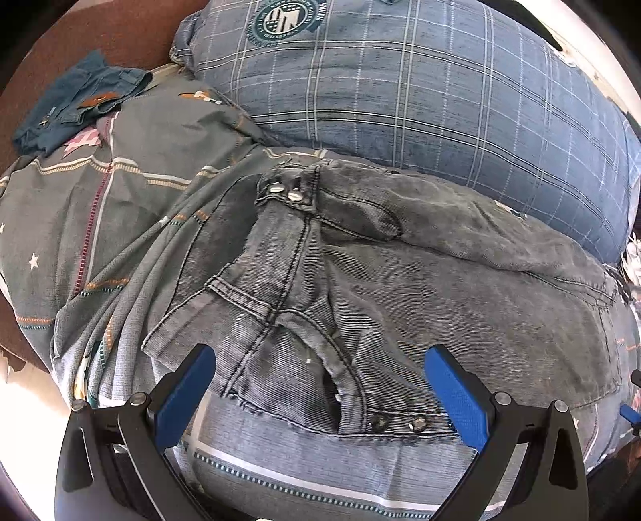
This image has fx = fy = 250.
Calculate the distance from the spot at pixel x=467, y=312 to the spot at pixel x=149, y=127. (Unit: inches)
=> 17.9 in
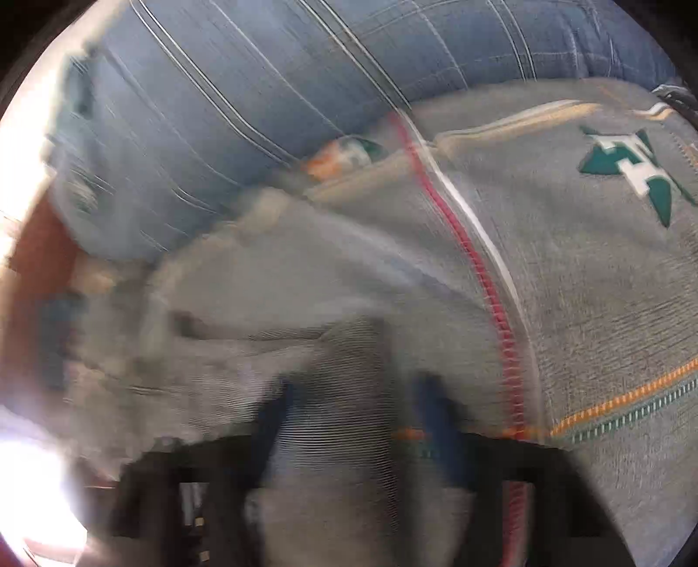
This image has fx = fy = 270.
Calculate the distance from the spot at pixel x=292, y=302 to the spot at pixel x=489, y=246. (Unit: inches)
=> 5.2 in
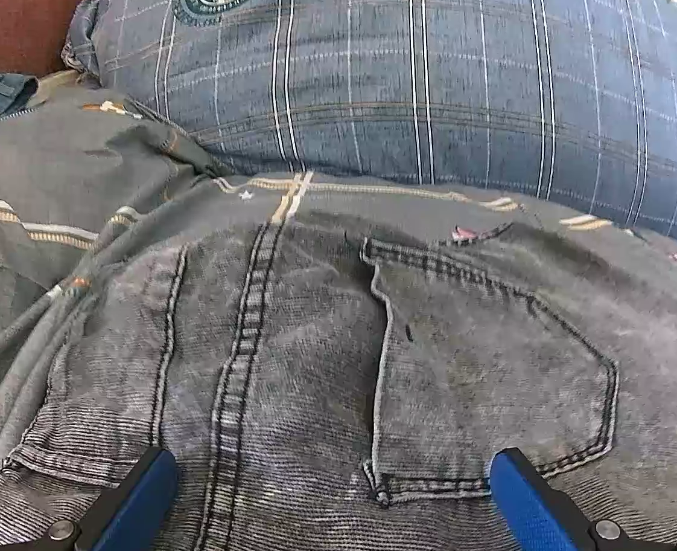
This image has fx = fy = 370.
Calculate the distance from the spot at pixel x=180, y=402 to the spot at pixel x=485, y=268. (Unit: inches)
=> 5.6 in
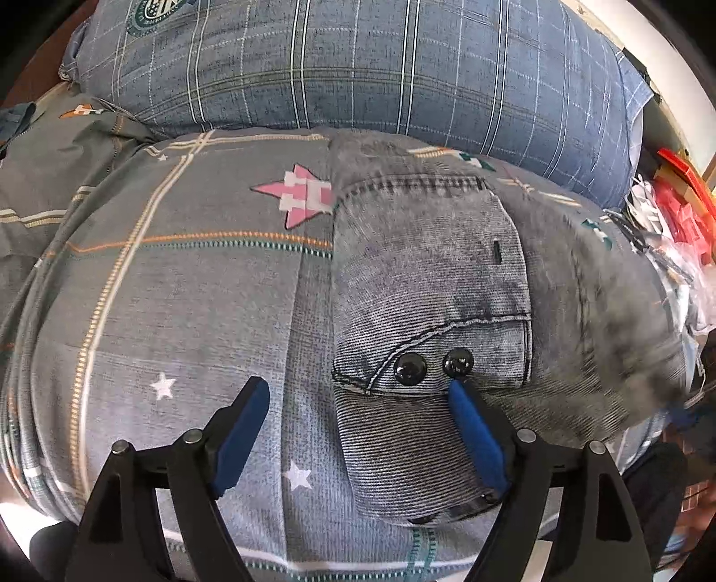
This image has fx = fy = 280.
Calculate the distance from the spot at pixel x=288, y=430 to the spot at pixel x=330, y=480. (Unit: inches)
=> 1.4 in
